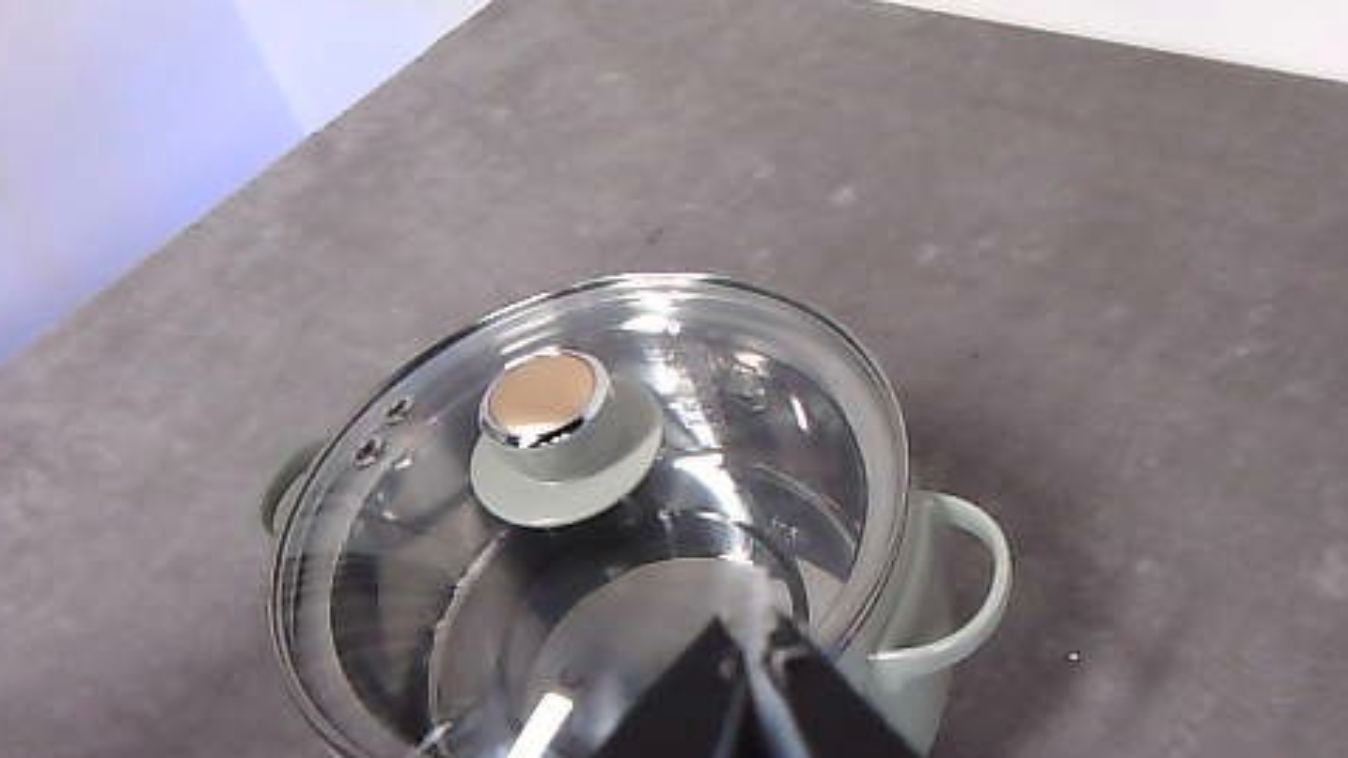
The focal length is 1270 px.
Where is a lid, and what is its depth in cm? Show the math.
Location: (633, 460)
Edge pixels: (284, 664), (885, 378)
Size in pixels = √((885 - 284)² + (664 - 378)²) = 666 px
Physical size ≈ 23.9 cm
Depth = focal length × physical size / size in pixels = 1270 × 23.9 / 666 = 45.6 cm
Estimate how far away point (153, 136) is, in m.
1.572
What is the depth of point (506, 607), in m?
0.558
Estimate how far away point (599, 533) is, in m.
0.574
